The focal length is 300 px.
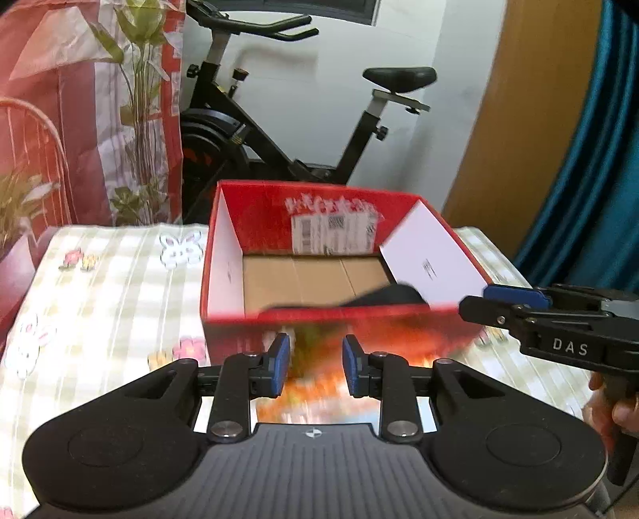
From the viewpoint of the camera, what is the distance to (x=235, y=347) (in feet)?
0.77

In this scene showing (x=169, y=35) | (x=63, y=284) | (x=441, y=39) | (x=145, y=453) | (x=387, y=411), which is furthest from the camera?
(x=441, y=39)

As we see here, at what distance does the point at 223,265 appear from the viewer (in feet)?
1.01

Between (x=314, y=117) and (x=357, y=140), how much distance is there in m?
0.33

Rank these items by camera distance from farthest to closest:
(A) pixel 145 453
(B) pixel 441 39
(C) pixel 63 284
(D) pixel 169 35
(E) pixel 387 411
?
1. (B) pixel 441 39
2. (D) pixel 169 35
3. (C) pixel 63 284
4. (E) pixel 387 411
5. (A) pixel 145 453

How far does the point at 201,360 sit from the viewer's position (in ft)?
1.02

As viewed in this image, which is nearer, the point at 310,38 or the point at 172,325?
the point at 172,325

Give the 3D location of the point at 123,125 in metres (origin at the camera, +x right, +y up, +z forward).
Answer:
(-0.468, 0.355, 0.554)

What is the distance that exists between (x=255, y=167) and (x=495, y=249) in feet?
2.88

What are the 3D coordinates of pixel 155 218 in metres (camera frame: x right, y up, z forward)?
(-0.503, 0.166, 0.838)

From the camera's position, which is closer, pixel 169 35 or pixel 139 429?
pixel 139 429

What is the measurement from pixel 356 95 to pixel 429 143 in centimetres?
37.1

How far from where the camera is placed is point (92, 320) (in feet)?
1.02

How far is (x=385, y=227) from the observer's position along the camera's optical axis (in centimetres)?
46.2

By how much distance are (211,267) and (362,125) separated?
873 mm

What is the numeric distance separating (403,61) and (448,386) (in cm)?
133.0

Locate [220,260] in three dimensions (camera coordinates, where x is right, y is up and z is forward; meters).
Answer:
(-0.096, 0.010, 0.292)

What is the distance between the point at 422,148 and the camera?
43.12 inches

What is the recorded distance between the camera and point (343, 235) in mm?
456

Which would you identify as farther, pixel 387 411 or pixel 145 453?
pixel 387 411

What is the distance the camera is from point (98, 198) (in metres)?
0.54

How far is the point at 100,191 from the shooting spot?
1.795 feet

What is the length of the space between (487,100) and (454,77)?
0.36 m
